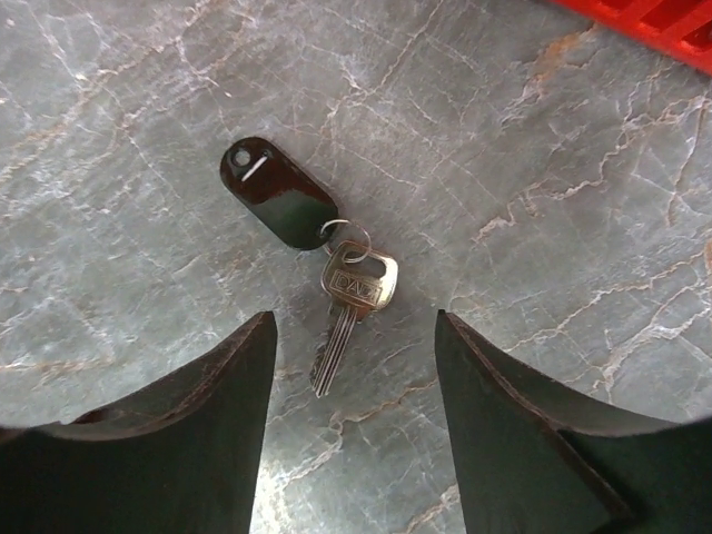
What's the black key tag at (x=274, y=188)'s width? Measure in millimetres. 22 mm.
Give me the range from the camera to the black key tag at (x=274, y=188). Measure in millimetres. 164 mm.
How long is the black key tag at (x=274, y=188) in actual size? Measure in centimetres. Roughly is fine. 5 cm.
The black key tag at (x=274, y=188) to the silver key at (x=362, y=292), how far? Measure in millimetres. 46 mm.
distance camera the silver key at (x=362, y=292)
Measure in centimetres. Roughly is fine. 16 cm.
